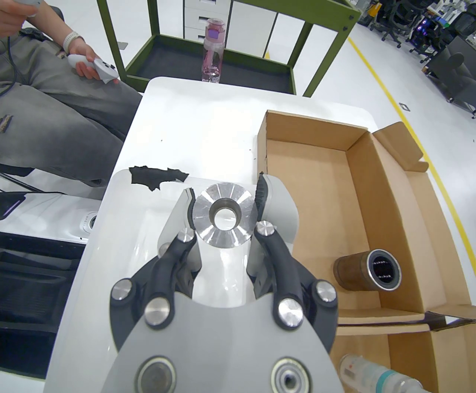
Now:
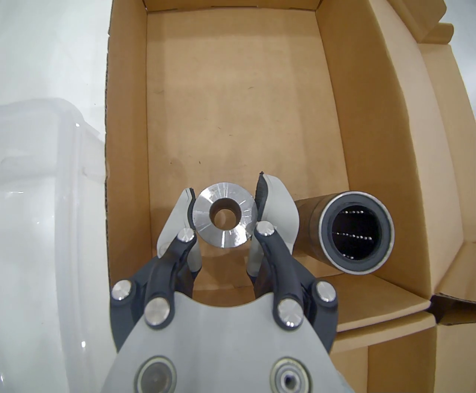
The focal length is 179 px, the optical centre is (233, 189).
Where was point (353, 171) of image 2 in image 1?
[373, 243]
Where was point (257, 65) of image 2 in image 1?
[316, 176]
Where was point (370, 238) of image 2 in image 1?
[389, 275]
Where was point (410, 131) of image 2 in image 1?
[403, 224]
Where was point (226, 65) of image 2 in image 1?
[300, 174]
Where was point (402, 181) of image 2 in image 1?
[401, 250]
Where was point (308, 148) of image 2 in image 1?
[345, 226]
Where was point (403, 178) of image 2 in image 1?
[401, 248]
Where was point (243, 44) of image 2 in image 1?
[309, 164]
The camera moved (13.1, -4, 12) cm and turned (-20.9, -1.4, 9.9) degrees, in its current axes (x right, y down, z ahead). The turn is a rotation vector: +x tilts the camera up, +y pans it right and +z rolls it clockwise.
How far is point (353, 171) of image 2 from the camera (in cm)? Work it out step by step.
Same point in image 1: (373, 243)
Lens distortion: too large to triangulate
Estimated depth ≈ 17.4 cm
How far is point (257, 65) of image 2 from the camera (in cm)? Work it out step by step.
Same point in image 1: (316, 176)
Lens distortion: small
Without the rotation = (316, 176) rotated by (20.9, 1.4, -9.9) degrees = (322, 88)
Disparity in x = 322 - 257 = 65 px
Pixels from centre = 322 - 233 = 89 px
Depth = (focal length * move right - pixels from centre * move ahead) / disparity = (179 * 13.1 - 89 * 12) / 65 = (2344.9 - 1068) / 65 = 1276.9 / 65 = 19.6 cm
